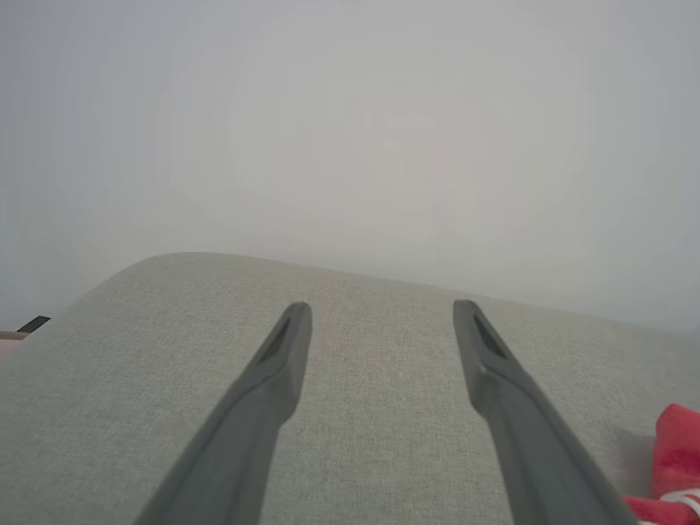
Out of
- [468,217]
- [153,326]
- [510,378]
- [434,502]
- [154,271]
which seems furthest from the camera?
[468,217]

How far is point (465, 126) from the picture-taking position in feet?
1.653

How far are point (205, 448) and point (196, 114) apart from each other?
565 millimetres

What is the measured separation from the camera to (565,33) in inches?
16.85

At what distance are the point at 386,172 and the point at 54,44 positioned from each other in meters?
0.489

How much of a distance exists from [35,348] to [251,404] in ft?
1.107

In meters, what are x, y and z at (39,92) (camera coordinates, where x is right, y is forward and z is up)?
(-0.453, 0.537, 0.247)

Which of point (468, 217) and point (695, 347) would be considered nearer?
point (695, 347)

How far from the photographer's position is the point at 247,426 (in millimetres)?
70

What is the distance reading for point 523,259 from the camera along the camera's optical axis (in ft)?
2.003

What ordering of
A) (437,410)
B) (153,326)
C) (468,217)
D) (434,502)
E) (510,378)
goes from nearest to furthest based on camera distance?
(510,378)
(434,502)
(437,410)
(153,326)
(468,217)

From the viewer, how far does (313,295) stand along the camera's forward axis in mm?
378

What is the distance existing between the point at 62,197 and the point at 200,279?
415mm

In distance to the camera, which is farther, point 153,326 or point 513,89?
point 513,89

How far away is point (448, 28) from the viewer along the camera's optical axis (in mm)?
440

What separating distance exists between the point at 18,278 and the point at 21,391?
0.612 metres

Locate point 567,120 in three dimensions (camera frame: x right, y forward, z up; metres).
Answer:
(0.318, 0.485, 0.209)

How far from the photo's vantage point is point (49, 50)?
502mm

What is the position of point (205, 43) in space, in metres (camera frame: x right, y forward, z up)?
(-0.192, 0.480, 0.291)

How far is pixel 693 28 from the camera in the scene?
406 millimetres

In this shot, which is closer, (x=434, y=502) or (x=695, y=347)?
(x=434, y=502)

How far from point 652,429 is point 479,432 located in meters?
0.143

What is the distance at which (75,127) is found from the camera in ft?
1.839
